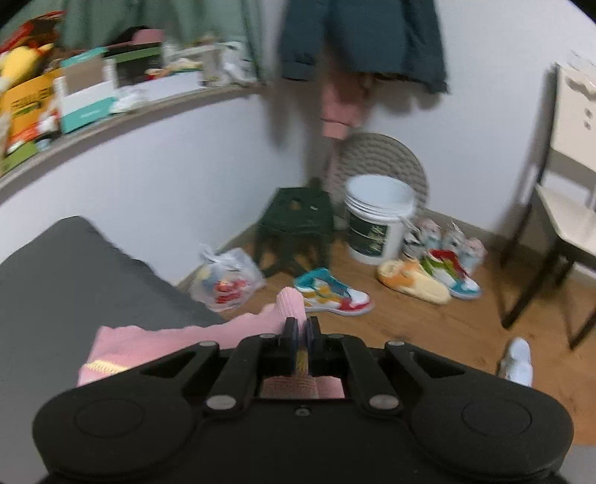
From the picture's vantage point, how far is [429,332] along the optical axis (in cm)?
74.3

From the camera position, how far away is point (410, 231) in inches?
38.65

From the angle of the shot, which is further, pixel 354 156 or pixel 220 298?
pixel 354 156

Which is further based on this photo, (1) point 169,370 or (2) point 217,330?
(2) point 217,330

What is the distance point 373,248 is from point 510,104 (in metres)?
0.80

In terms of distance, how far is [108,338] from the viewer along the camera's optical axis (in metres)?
0.19

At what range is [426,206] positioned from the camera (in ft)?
3.79

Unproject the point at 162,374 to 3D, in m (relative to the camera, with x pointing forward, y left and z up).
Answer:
(0.068, 0.041, -0.034)

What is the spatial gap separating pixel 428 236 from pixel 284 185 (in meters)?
0.63

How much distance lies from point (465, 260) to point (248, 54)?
102.0cm

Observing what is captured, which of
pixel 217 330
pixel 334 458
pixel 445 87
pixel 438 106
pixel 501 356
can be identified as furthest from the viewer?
pixel 438 106

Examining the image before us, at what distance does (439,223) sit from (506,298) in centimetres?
44.9

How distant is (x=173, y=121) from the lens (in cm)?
59.1

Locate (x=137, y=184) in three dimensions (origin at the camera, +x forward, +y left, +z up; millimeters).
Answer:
(566, 402, 179)

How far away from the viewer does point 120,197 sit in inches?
21.01

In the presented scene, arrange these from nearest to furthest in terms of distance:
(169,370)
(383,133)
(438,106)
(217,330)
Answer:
1. (169,370)
2. (217,330)
3. (438,106)
4. (383,133)

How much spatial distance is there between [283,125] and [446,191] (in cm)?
73.8

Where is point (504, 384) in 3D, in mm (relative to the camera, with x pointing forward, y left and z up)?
(55, -55, -34)

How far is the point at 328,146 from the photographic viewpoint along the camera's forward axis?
1186mm

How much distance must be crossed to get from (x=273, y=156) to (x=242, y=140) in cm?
19.6

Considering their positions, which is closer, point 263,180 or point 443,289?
point 443,289

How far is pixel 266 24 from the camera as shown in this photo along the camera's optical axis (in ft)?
2.15

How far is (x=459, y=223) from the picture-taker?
3.600 ft
